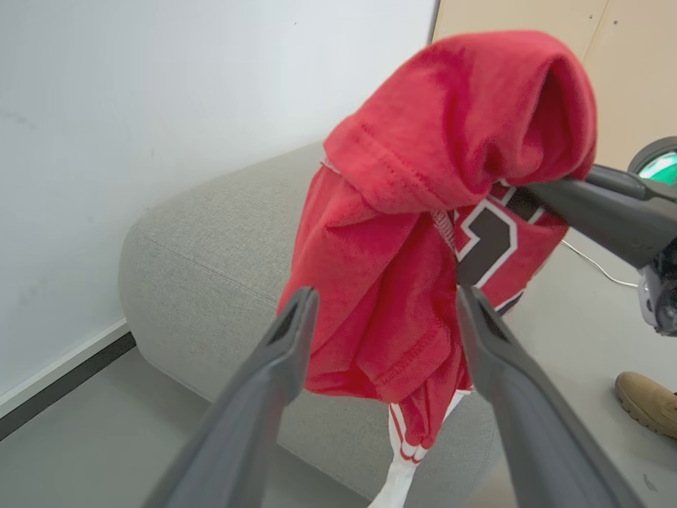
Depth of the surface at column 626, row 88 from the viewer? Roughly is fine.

116 centimetres.

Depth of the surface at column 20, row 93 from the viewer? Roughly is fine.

44 centimetres.

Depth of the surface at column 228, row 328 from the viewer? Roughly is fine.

40 centimetres.

